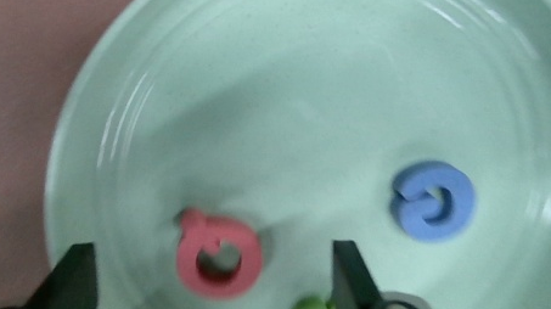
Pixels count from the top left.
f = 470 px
Is the mint green plate at (x=327, y=51) positioned less than 20 cm from the arm's fingertips? Return a boolean.
True
